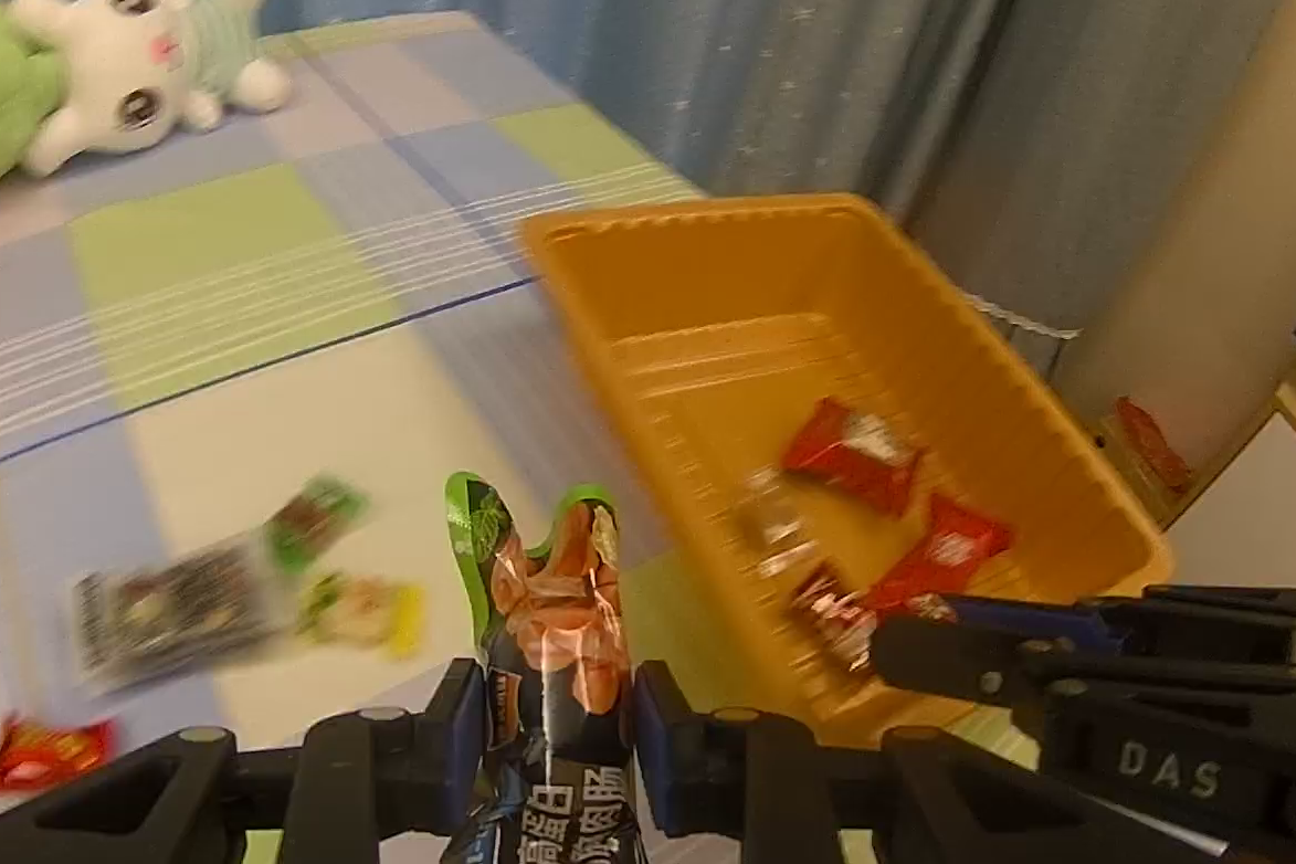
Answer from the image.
If the photo is trimmed a little at a time from the top, which of the long dark snack packet near column 550, row 829 or the red candy near column 851, row 450 gets cut off first? Format: JSON
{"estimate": "the red candy"}

Would a block dropped immediately to the image-right of the long dark snack packet near column 550, row 829 crowd the space between the long dark snack packet near column 550, row 829 and the red candy near column 851, row 450? Format: JSON
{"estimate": "yes"}

Held up as a printed transparency and seen from its printed side, which side of the red candy near column 851, row 450 would the long dark snack packet near column 550, row 829 be on, right or left? Format: JSON
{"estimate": "left"}

